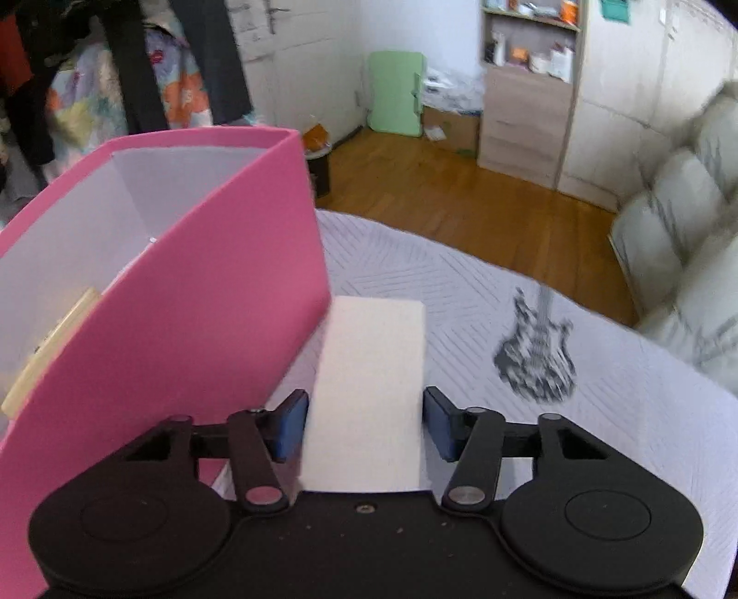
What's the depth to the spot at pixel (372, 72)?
183.0 cm
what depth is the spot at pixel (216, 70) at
57.6 cm
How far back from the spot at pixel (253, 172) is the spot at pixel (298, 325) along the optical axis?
6.7 cm
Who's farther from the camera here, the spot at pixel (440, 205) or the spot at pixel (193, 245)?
the spot at pixel (440, 205)
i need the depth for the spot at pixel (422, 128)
196.3 cm
